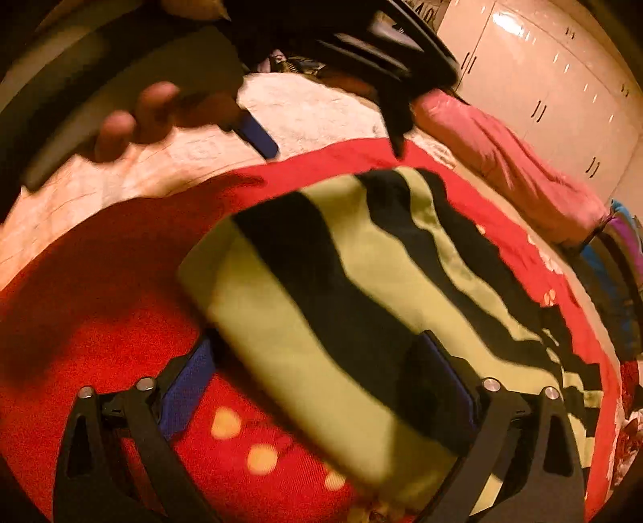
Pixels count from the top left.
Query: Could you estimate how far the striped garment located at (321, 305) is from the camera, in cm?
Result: around 10.4 cm
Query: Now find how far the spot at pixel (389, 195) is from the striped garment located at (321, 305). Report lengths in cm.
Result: around 9.4 cm
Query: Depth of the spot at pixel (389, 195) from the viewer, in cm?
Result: around 15.5 cm
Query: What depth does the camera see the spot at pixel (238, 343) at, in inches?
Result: around 3.5 in
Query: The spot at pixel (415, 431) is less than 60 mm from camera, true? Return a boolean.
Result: false
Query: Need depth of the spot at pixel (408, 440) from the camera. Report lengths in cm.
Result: around 8.0 cm
